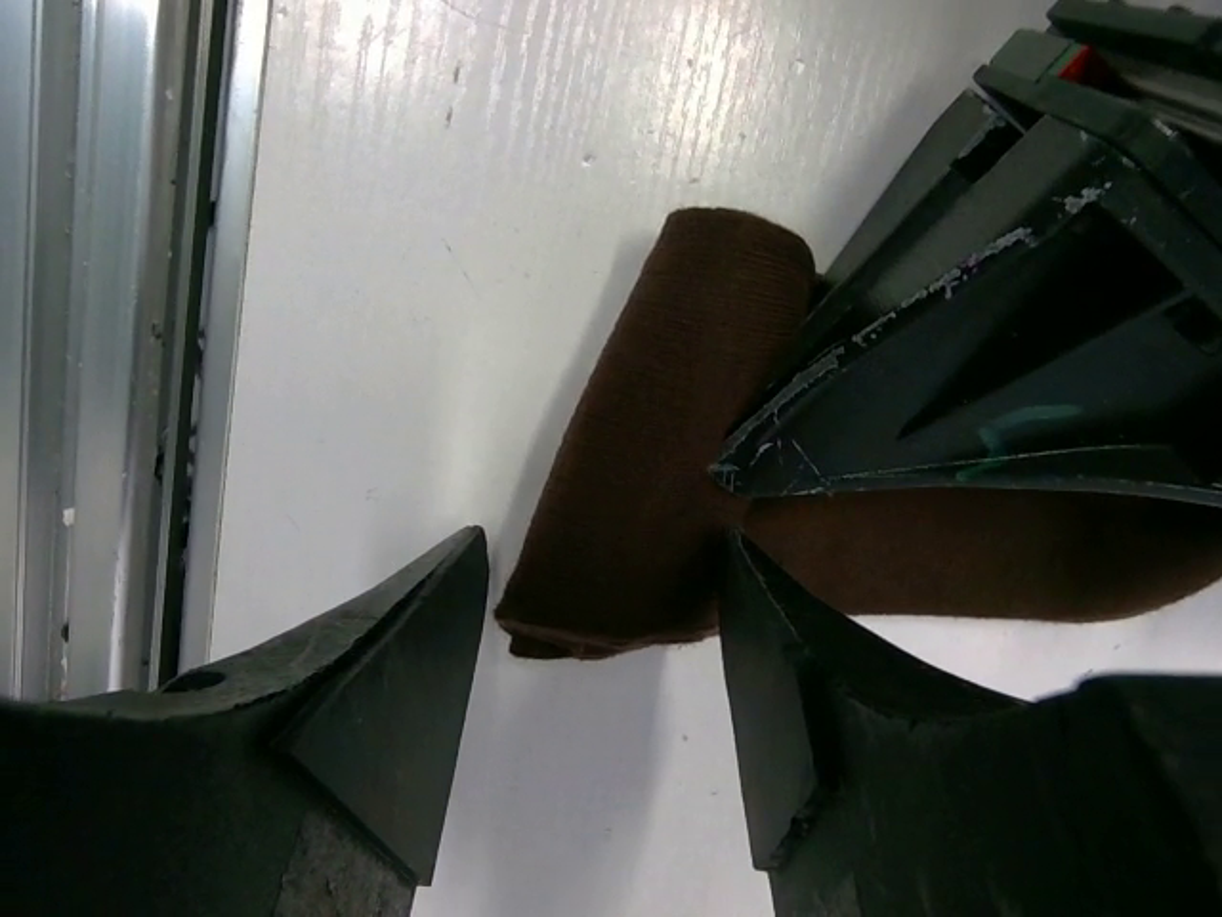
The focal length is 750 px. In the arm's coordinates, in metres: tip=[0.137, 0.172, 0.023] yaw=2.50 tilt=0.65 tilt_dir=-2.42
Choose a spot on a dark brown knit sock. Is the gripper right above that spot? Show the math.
Dark brown knit sock: at (613, 577)
Where the gripper would land: (599, 547)
Error right in the picture ≈ 0.003 m
Error up in the picture ≈ -0.005 m
Picture right, in the arm's axes = (cos(yaw), sin(yaw)) = (cos(2.50), sin(2.50)) = (-0.801, 0.598)
Picture up, in the arm's axes = (-sin(yaw), cos(yaw)) = (-0.598, -0.801)
Move = error right · picture right + error up · picture up = 0.003 · (-0.801, 0.598) + (-0.005) · (-0.598, -0.801) = (0.001, 0.006) m
Goal = tip + move = (0.137, 0.172) + (0.001, 0.006) = (0.138, 0.178) m
Length of the move = √(0.001² + 0.006²) = 0.006 m
Lined up (within 0.02 m)? 0.006 < 0.02, so yes
